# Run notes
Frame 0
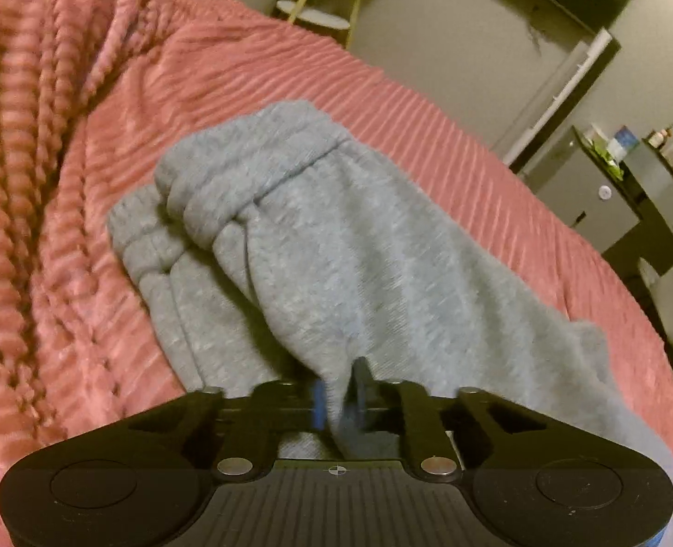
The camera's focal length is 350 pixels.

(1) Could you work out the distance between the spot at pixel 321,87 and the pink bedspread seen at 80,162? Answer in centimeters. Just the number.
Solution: 25.5
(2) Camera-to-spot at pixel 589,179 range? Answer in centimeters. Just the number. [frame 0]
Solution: 104.9
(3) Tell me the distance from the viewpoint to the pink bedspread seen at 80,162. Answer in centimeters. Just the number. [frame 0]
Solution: 17.7
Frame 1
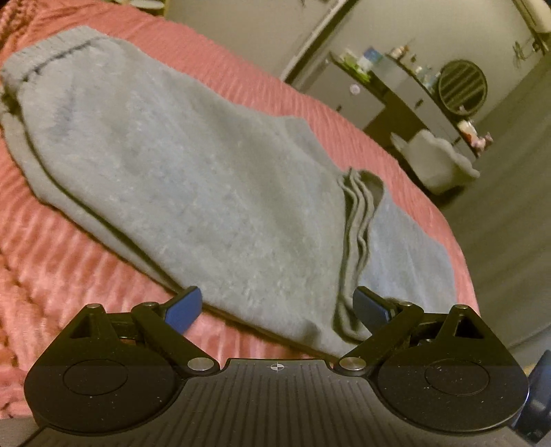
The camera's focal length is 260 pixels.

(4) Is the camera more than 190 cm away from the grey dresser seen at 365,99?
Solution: No.
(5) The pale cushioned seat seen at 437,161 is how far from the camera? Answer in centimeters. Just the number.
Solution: 120.7
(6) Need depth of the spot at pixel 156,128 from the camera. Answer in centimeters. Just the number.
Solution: 19.5
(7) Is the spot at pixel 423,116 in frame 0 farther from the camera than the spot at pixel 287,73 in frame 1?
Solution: No.
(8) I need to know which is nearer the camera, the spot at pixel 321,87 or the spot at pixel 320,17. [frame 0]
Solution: spot at pixel 321,87
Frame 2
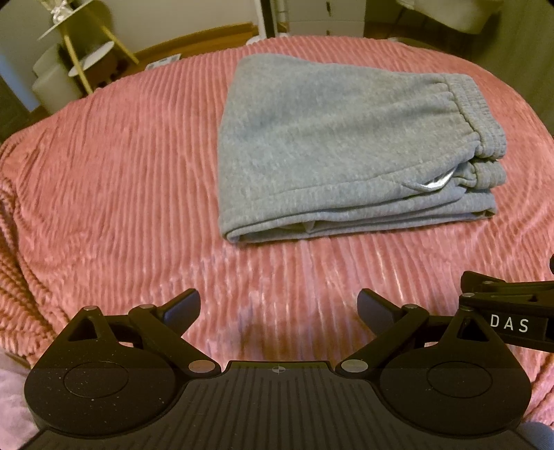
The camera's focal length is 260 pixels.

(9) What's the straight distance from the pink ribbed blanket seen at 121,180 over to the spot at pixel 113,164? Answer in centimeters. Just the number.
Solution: 4.5
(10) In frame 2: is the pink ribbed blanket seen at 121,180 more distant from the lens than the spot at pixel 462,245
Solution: Yes.
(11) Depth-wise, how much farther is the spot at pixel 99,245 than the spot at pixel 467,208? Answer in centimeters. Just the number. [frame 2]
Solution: 4.7
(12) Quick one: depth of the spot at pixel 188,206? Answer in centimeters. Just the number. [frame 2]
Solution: 29.5
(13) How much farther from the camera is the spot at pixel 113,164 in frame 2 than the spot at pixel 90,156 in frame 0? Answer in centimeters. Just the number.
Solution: 15.9
